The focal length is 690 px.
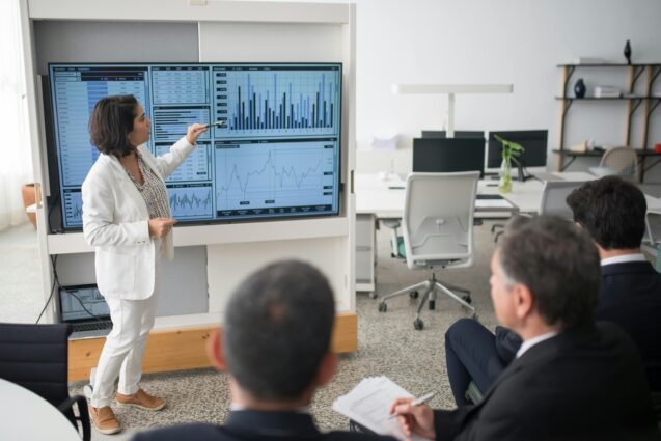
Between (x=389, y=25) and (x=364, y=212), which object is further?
(x=389, y=25)

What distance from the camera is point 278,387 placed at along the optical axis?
42.9 inches

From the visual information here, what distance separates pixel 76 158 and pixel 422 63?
5.52 meters

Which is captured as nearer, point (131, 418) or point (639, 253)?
point (639, 253)

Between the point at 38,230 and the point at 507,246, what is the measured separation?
2671mm

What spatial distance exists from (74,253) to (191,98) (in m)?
1.05

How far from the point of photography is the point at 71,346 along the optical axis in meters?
3.61

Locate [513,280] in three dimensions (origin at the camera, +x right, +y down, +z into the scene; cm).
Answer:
(42, 14, 158)

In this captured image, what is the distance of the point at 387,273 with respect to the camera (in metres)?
5.83

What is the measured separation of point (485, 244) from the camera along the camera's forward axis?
6750 mm

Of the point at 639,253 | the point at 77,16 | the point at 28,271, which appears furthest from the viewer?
the point at 28,271

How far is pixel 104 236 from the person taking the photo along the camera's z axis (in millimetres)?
3004

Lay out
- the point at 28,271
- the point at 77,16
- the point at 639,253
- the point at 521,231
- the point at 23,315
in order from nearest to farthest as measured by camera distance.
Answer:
the point at 521,231
the point at 639,253
the point at 77,16
the point at 23,315
the point at 28,271

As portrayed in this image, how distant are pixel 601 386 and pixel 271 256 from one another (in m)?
2.65

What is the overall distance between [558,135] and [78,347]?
6.61 m

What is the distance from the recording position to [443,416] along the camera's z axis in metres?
1.87

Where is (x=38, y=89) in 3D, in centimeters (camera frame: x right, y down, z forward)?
(-143, -64, 338)

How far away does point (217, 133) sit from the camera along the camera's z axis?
363cm

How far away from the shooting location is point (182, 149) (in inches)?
136

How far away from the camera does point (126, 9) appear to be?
134 inches

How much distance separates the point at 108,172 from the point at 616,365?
2.22 metres

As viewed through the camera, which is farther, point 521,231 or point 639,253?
point 639,253

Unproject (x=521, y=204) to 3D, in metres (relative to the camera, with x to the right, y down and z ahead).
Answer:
(1.38, -0.11, 4.98)
